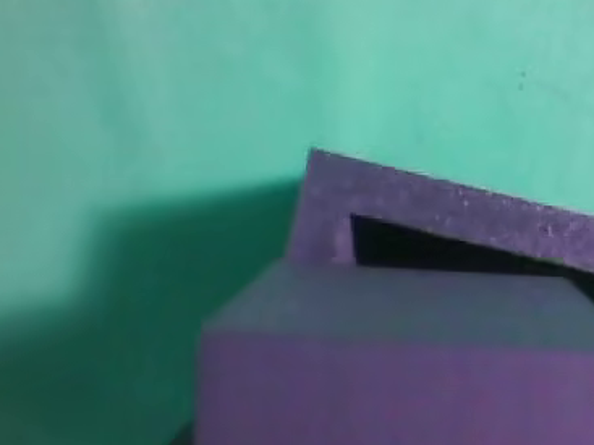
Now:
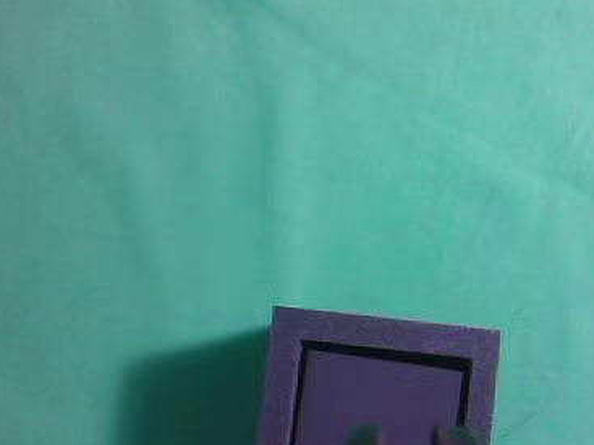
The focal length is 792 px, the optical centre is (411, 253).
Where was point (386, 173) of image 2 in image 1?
[497, 1]
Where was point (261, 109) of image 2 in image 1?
out of view
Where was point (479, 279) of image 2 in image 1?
out of view
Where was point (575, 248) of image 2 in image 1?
out of view
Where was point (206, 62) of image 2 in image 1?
out of view
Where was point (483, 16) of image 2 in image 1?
out of view
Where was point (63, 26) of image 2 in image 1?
out of view
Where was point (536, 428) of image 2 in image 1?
out of view
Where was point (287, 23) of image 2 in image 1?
out of view
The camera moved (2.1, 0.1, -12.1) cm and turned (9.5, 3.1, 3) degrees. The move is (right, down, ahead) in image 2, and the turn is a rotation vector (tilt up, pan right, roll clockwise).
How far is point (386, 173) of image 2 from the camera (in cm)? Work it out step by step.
Same point in image 1: (497, 1)
Lens distortion: small
With the camera's turn undone = (497, 1) rotated by (-9.5, -3.1, -3) degrees = (442, 137)
Disparity in x = 442 − 386 = 56 px
Pixels from centre = 442 − 411 = 31 px
Depth = (focal length × move right − pixels from centre × move ahead) ÷ disparity = (792 × 2.1 − 31 × (-12.1)) ÷ 56 = (1663.2 − (-375.1)) ÷ 56 = 2038.3 ÷ 56 = 36.4 cm
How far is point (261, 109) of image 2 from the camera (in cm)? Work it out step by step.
Same point in image 1: out of view, so can't triangulate
Depth by eye ≈ 36.7 cm
